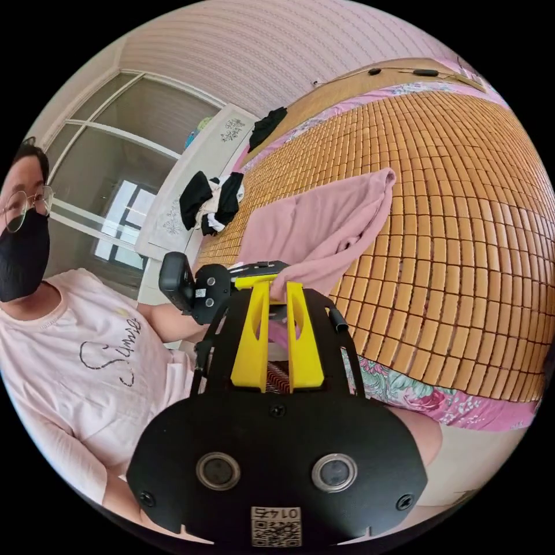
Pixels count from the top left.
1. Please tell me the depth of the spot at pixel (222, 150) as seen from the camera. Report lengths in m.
1.12 m
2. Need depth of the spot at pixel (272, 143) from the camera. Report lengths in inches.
31 in
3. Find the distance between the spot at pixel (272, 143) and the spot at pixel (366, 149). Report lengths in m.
0.79 m
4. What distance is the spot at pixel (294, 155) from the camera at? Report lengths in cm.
52 cm
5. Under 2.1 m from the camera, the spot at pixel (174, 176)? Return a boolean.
True
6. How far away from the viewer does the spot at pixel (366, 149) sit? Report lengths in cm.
28 cm
